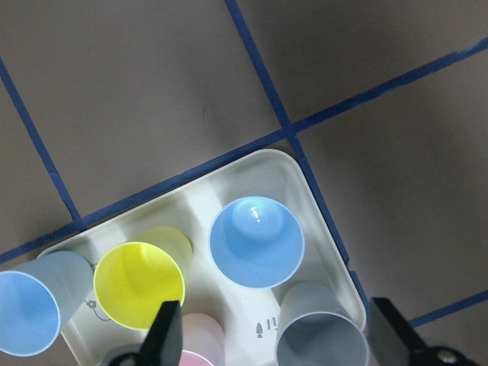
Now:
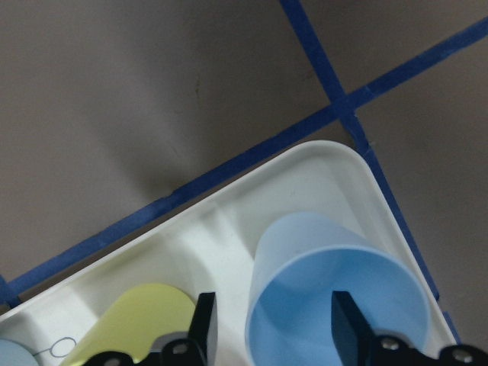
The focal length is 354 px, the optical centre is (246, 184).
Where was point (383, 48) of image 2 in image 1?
[314, 99]
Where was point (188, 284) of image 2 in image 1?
[187, 229]
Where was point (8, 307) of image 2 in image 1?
[78, 232]
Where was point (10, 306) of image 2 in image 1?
[79, 231]
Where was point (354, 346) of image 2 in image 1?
on the gripper
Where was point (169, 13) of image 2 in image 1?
[192, 70]
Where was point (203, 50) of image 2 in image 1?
[209, 92]
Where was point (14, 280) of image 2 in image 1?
[85, 216]
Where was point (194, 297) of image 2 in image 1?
[190, 238]
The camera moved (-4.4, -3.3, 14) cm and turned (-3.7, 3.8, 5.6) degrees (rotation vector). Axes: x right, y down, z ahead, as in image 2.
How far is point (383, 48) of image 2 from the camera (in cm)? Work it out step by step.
Match in image 1: (314, 99)
Lens distortion: small
Without the rotation = (314, 99) rotated by (3.7, -3.8, -5.6) degrees = (281, 70)
Shift in x = 281 - 383 = -102 px
Pixels from centre = 281 - 246 = 35 px
Depth = (focal length × move right - pixels from centre × move ahead) / shift = (354 × (-4.4) - 35 × 14) / (-102) = (-1557.6 - 490) / (-102) = -2047.6 / (-102) = 20.1 cm
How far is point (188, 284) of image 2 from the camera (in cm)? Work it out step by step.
Match in image 1: (187, 229)
Lens distortion: small
Without the rotation = (187, 229) rotated by (3.7, -3.8, -5.6) degrees = (167, 213)
Shift in y = 213 - 284 = -71 px
Pixels from centre = 213 - 184 = 29 px
Depth = (focal length × move down - pixels from centre × move ahead) / shift = (354 × (-3.3) - 29 × 14) / (-71) = (-1168.2 - 406) / (-71) = -1574.2 / (-71) = 22.2 cm
